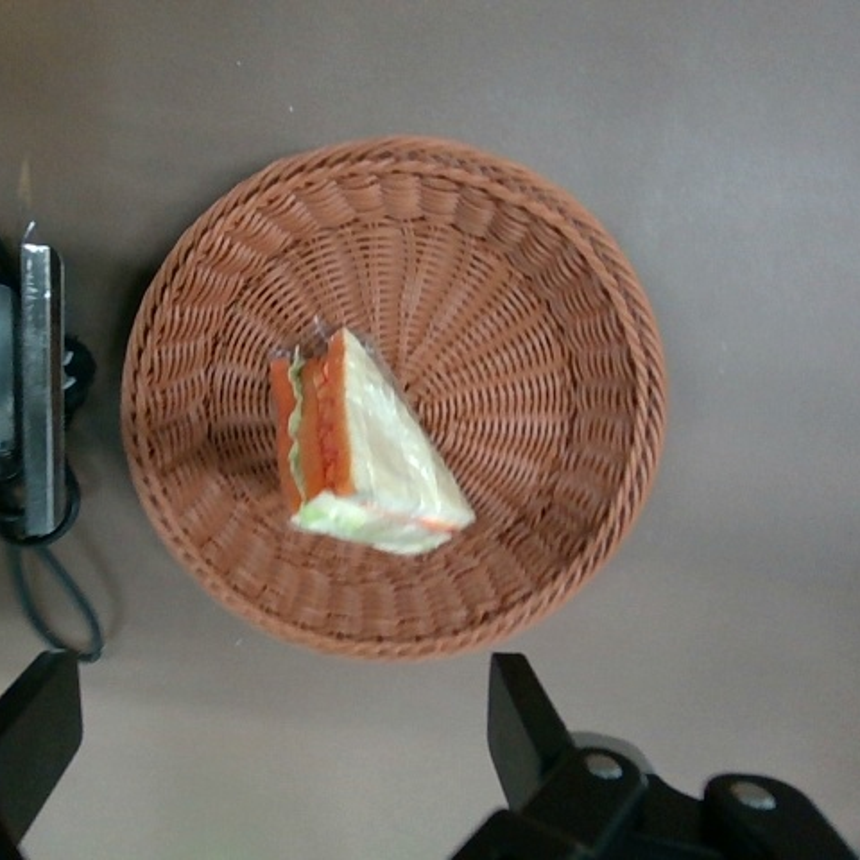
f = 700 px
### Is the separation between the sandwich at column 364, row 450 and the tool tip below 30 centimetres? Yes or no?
yes

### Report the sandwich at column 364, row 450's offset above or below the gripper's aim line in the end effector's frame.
up: 2.1 centimetres

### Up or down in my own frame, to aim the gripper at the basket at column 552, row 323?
up

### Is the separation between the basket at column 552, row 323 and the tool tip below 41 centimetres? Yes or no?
yes

